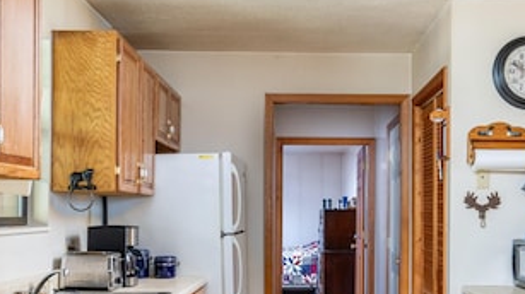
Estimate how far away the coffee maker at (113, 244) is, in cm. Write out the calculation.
Edge pixels: (125, 224), (125, 286)
True span ≈ 32.4 cm
Apparent span = 286 − 224 = 62 px
Focal length ≈ 590 px
Depth = focal length × true span ÷ apparent span = 590 × 32.4 ÷ 62 = 308.3 cm
